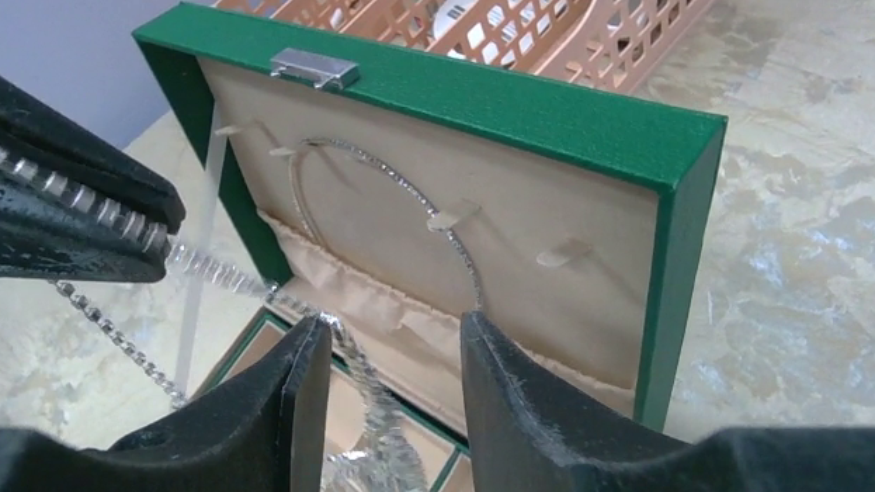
[request] Would rotating the camera to the right push the upright lid further from the centre of view? Answer in JSON.
[reply] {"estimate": "no"}
[request] If this photo were printed on thin paper, held up to a light and viewed from the back, on which side would the upright lid be: left or right? Answer in JSON.
[reply] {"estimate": "left"}
